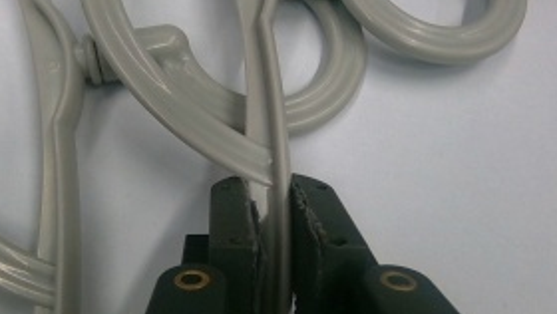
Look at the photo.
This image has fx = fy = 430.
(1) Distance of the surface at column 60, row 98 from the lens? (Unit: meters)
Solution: 0.093 meters.
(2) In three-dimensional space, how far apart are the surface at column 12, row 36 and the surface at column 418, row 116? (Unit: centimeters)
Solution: 12.1 centimeters.
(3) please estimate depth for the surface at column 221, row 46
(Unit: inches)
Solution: 4.8 inches.
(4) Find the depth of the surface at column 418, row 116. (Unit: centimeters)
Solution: 13.9 centimeters.
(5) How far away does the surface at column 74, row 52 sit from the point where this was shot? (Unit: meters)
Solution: 0.097 meters.
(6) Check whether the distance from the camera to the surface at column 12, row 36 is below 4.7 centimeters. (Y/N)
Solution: N.
